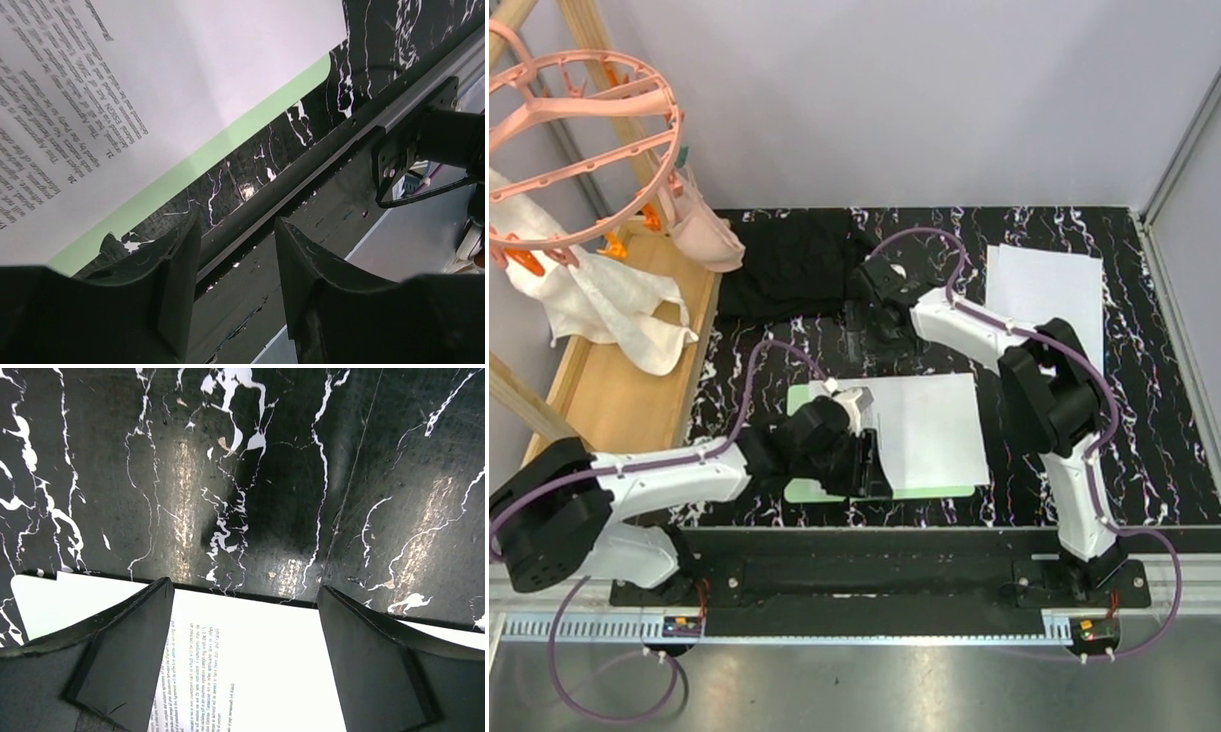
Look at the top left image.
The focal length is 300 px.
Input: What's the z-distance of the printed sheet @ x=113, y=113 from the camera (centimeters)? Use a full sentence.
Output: From the lens, the printed sheet @ x=113, y=113 is about 14.8 centimeters away.
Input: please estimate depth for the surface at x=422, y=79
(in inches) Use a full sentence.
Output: The z-distance from the camera to the surface at x=422, y=79 is 14.1 inches.
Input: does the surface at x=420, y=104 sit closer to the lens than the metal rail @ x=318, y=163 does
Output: no
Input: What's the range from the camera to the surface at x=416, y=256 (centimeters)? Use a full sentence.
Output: The distance from the camera to the surface at x=416, y=256 is 53.8 centimeters.
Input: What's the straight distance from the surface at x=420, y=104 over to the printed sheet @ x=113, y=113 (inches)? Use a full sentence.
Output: The segment joining the surface at x=420, y=104 and the printed sheet @ x=113, y=113 has a length of 14.0 inches.
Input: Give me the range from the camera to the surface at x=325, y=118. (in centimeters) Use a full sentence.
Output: Looking through the camera, the surface at x=325, y=118 is about 25.6 centimeters away.
